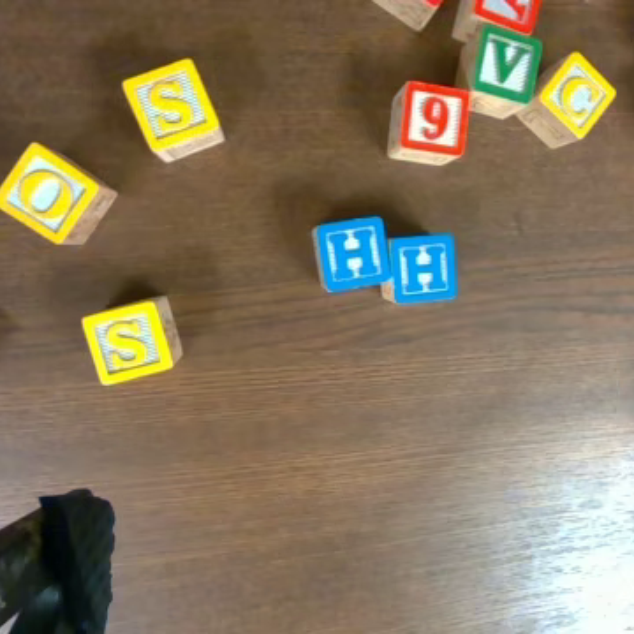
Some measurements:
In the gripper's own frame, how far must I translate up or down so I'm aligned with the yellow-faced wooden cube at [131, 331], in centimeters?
You'd move 4.0 centimeters down.
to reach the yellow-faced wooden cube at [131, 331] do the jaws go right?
No
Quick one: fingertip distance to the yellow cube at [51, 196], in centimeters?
roughly 21.1 centimeters
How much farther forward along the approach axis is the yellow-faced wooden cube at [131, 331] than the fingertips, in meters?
It's 0.145 meters.
